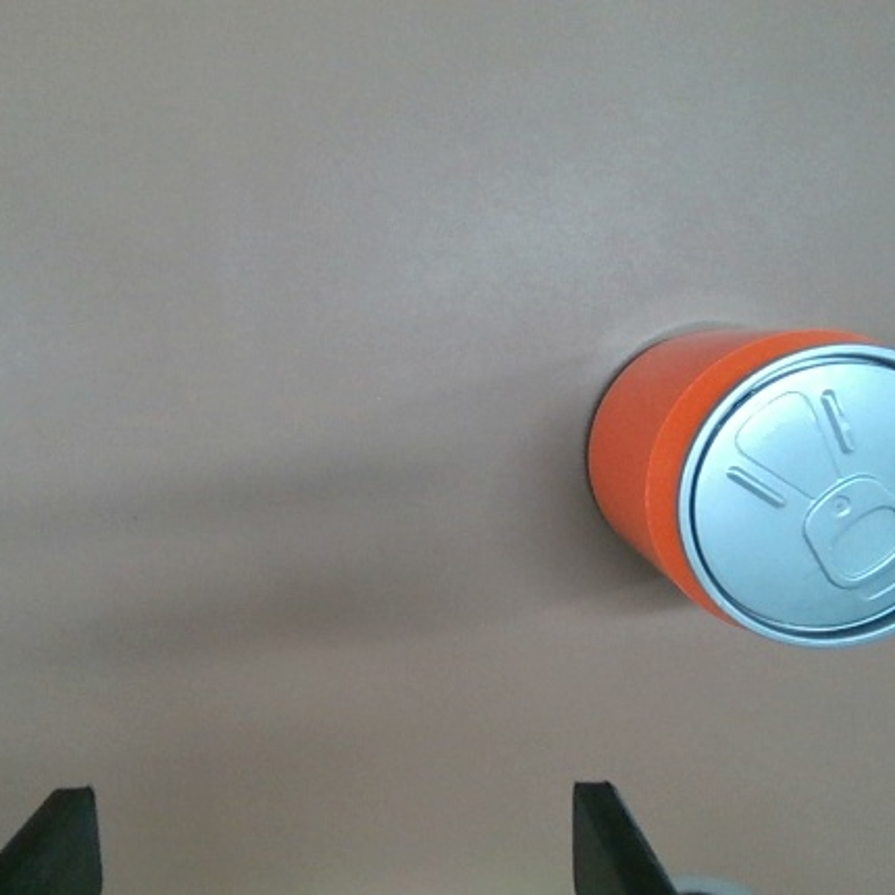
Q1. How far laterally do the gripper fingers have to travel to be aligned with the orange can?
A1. 230 millimeters to the right

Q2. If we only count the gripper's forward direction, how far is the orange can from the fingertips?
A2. about 261 millimeters

